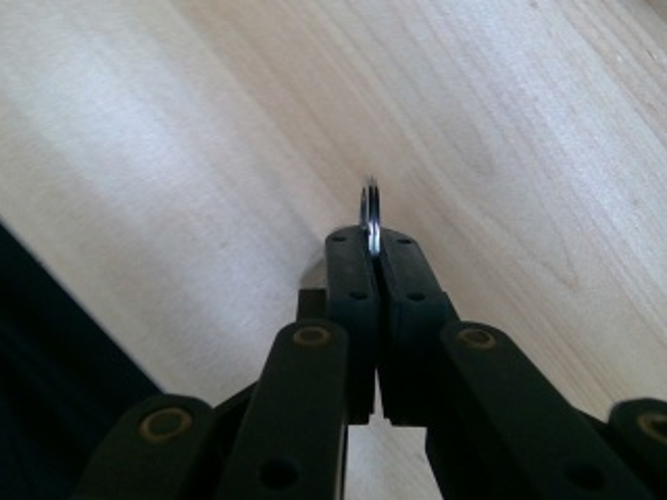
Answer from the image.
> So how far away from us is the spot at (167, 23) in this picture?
The distance between the lens and the spot at (167, 23) is 5.5 inches.
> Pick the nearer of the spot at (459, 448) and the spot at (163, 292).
Comparing the spot at (459, 448) and the spot at (163, 292), the smaller distance from the camera belongs to the spot at (459, 448).
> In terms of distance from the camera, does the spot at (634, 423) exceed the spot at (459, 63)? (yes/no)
No
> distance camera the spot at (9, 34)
Seen from the camera, the spot at (9, 34) lies at a depth of 5.6 inches.
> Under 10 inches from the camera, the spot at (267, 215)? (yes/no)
Yes
